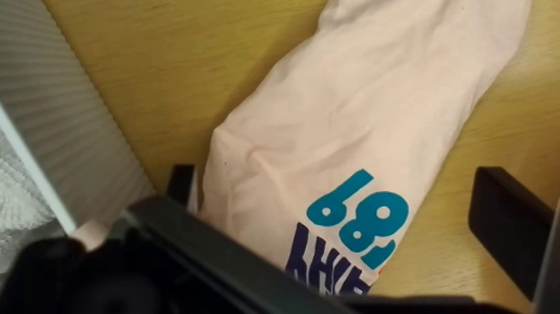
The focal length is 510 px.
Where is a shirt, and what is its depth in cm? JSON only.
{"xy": [383, 44], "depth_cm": 32.8}
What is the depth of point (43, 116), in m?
0.237
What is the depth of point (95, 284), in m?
0.103
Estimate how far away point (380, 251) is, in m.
0.355
